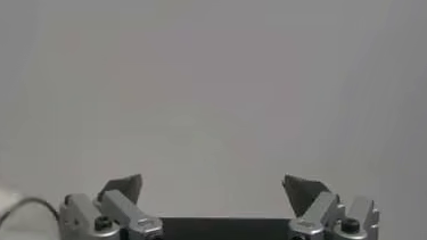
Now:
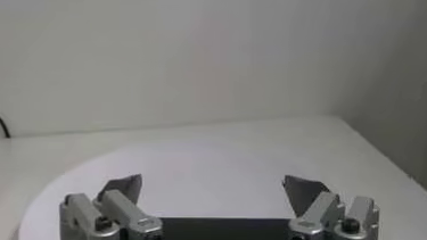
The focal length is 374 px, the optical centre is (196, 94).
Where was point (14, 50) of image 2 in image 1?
[82, 149]
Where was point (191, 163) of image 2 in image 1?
out of view
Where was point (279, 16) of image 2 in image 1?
[408, 153]
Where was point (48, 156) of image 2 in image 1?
out of view
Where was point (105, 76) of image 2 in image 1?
[174, 193]
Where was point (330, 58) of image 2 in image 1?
out of view
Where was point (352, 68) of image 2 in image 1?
out of view
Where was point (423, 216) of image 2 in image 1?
out of view
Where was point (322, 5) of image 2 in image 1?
out of view
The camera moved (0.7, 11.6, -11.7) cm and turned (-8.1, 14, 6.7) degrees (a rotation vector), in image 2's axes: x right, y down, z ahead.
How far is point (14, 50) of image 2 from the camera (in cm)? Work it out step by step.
Same point in image 1: (82, 149)
Lens distortion: small
Without the rotation = (82, 149) rotated by (8.1, -14, -6.7) degrees = (-21, 119)
Parallax in y = 119 - 50 = 69 px
Pixels from centre = 119 - 94 = 25 px
Depth = (focal length × move down - pixels from centre × move ahead) / parallax = (374 × 11.6 - 25 × (-11.7)) / 69 = (4338.4 - (-292.5)) / 69 = 4630.9 / 69 = 67.1 cm
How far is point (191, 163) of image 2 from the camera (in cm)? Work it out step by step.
Same point in image 1: out of view, so can't triangulate
Depth ≈ 52.1 cm
